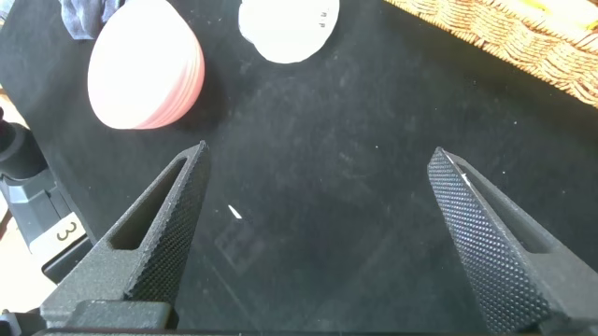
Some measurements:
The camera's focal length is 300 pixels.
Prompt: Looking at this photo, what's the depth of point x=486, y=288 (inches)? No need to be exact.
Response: 3 in

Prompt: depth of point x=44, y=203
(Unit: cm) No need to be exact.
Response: 52 cm

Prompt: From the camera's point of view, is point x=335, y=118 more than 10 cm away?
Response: Yes

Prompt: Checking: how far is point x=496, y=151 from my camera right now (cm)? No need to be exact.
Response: 24 cm

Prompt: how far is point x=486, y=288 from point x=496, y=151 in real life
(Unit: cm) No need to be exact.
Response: 19 cm

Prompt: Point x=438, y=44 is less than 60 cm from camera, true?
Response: Yes

